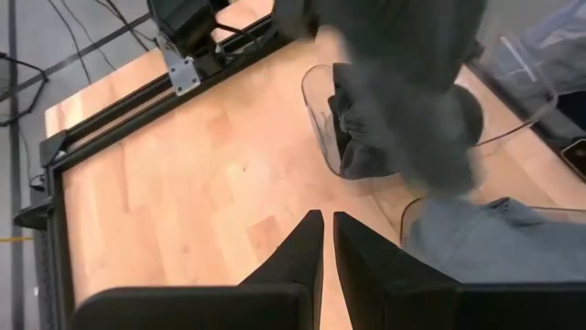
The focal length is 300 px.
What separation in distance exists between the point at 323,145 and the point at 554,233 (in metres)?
0.29

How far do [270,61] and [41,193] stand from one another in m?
0.49

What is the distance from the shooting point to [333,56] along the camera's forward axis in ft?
1.73

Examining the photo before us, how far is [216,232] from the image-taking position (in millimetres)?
458

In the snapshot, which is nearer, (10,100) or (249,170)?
(249,170)

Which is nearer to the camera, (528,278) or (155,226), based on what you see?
(528,278)

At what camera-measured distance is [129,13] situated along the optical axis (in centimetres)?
218.8

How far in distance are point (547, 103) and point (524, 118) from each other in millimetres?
38

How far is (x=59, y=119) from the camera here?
0.62 metres

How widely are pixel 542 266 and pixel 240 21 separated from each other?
0.61 meters

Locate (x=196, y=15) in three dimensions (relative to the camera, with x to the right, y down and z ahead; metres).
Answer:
(-0.149, -0.230, 0.443)

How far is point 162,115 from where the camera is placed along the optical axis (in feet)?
1.88

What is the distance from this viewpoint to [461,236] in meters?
0.24

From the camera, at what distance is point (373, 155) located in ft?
1.12

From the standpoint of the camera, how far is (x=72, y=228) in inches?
20.66

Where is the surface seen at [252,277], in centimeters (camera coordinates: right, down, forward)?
(-0.9, 2.3, 6.3)

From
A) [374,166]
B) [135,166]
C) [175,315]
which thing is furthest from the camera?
[135,166]

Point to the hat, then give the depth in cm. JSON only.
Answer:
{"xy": [366, 158], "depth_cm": 34.0}
